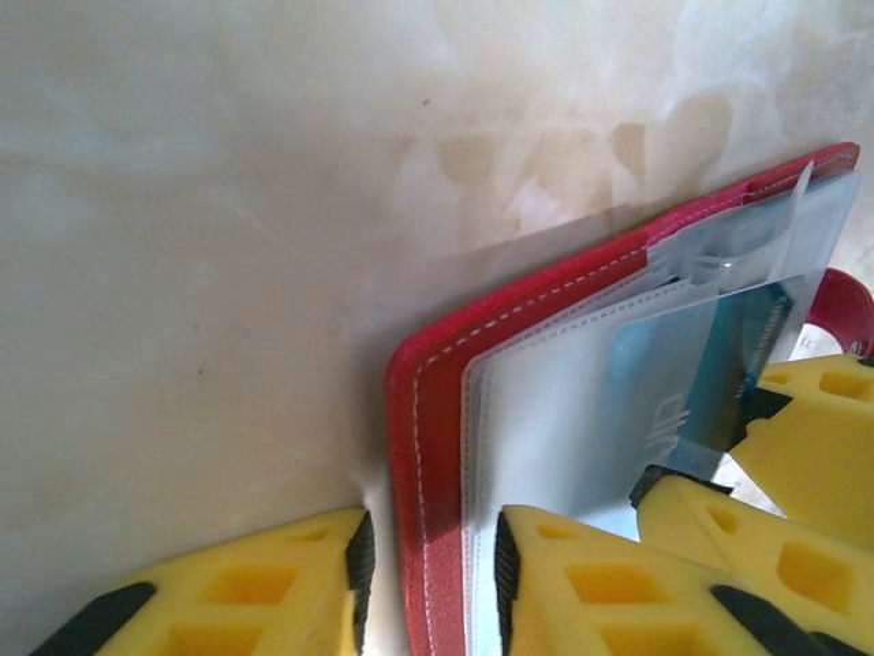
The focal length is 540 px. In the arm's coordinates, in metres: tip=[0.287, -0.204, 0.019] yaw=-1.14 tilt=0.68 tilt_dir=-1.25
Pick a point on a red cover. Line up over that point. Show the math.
Red cover: at (424, 383)
Going straight down, the gripper lands at: (432, 528)
Offset right in the image: about -0.002 m
Offset up in the image: about 0.032 m
Image right, in the arm's axes = (cos(yaw), sin(yaw)) = (cos(-1.14), sin(-1.14)) = (0.418, -0.909)
Image up, in the arm's axes = (-sin(yaw), cos(yaw)) = (0.909, 0.418)
Move = offset right * image right + offset up * image up = -0.002 * (0.418, -0.909) + 0.032 * (0.909, 0.418) = (0.028, 0.015) m
Target = tip + move = (0.287, -0.204) + (0.028, 0.015) = (0.315, -0.189) m
Length of the move = sqrt(0.028^2 + 0.015^2) = 0.032 m
Lined up before moving (within 0.02 m)? 0.032 >= 0.02, so no
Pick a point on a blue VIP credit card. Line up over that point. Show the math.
Blue VIP credit card: at (684, 368)
Going straight down, the gripper lands at: (432, 528)
Offset right in the image: about 0.065 m
Offset up in the image: about 0.011 m
Image right, in the arm's axes = (cos(yaw), sin(yaw)) = (cos(-1.14), sin(-1.14)) = (0.418, -0.909)
Image up, in the arm's axes = (-sin(yaw), cos(yaw)) = (0.909, 0.418)
Move = offset right * image right + offset up * image up = 0.065 * (0.418, -0.909) + 0.011 * (0.909, 0.418) = (0.037, -0.054) m
Target = tip + move = (0.287, -0.204) + (0.037, -0.054) = (0.324, -0.258) m
Length of the move = sqrt(0.037^2 + (-0.054)^2) = 0.065 m
Lined up before moving (within 0.02 m)? 0.065 >= 0.02, so no
